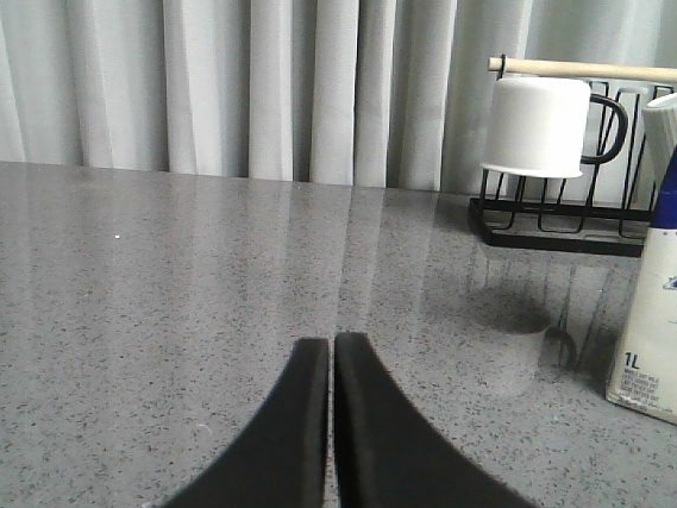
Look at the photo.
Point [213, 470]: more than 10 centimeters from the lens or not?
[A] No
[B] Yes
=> A
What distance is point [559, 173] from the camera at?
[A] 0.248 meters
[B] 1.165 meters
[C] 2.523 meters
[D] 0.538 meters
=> D
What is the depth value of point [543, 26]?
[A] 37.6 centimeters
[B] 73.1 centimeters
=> B
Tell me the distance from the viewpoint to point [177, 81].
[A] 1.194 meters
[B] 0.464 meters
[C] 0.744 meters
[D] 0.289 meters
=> C
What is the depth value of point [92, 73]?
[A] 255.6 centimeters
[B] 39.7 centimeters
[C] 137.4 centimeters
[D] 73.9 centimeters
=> D
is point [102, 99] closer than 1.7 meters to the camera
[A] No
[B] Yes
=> B
